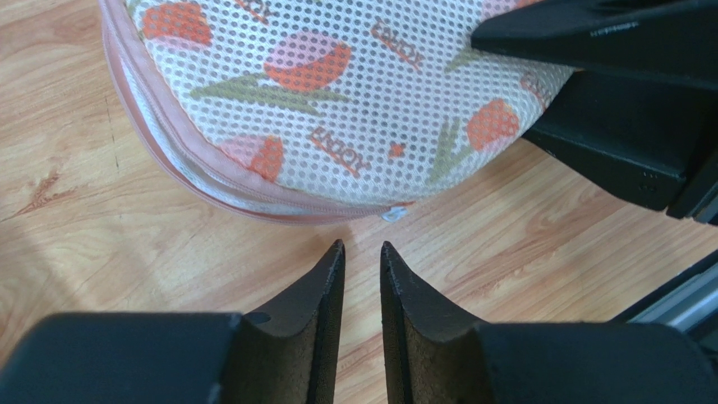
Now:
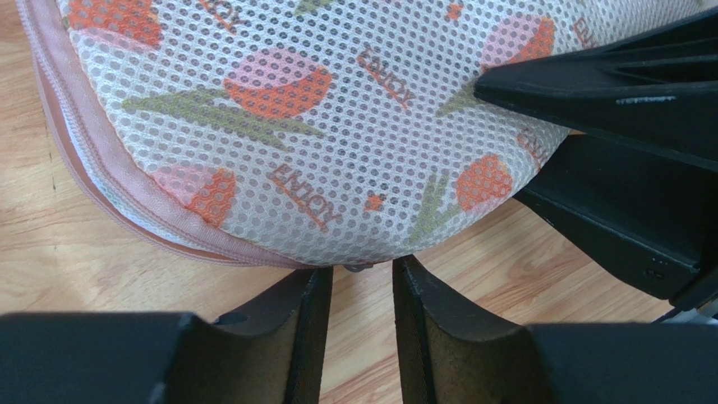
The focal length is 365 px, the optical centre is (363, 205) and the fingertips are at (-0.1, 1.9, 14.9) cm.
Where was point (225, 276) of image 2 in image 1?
[263, 237]
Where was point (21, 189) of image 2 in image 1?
[91, 167]
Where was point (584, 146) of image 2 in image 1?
[587, 83]
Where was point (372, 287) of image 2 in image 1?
[398, 243]
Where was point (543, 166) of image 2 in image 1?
[549, 106]
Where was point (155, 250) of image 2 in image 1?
[202, 216]
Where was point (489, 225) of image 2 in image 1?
[510, 179]
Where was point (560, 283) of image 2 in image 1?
[579, 237]
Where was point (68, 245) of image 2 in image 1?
[130, 214]
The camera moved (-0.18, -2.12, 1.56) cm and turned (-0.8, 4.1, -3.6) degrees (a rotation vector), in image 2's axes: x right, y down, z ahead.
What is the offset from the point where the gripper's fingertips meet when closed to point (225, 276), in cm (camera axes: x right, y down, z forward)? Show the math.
In image 1: (263, 237)
Lens distortion: small
Corrected for the turn = (263, 237) rotated by (0.8, -4.1, 3.6) degrees = (233, 225)
Shift in y = 225 − 276 = -51 px
Pixels from centre = 225 − 205 = 20 px
Depth = (focal length × move down − pixels from centre × move ahead) / shift = (365 × (-2.12) − 20 × 1.56) / (-51) = (-773.8 − 31.2) / (-51) = -805 / (-51) = 15.8 cm
Right of the camera = (x − centre x) × depth / focal length = (225 − 363) × 15.8 / 365 = -6.0 cm
Down from the camera = (y − centre y) × depth / focal length = (276 − 205) × 15.8 / 365 = 3.1 cm
From the fingertips = (right, down, depth) − fingertips = (-6.0, 3.1, 15.8) − (-0.1, 1.9, 14.9) = (-5.9, 1.2, 0.9) cm
Between the fingers? no
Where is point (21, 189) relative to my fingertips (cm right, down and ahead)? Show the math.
In image 1: (91, 167)
Lens distortion: small
Corrected for the turn = (91, 167) rotated by (0.8, -4.1, 3.6) degrees = (51, 141)
Shift in y = 141 − 189 = -48 px
Pixels from centre = 141 − 205 = -64 px
Depth = (focal length × move down − pixels from centre × move ahead) / shift = (365 × (-2.12) − (-64) × 1.56) / (-48) = (-773.8 − (-99.84)) / (-48) = -673.96 / (-48) = 14.0 cm
Right of the camera ≈ -13.3 cm
Down from the camera ≈ -0.6 cm
From the fingertips = (right, down, depth) − fingertips = (-13.3, -0.6, 14.0) − (-0.1, 1.9, 14.9) = (-13.2, -2.5, -0.9) cm
Between the fingers? no
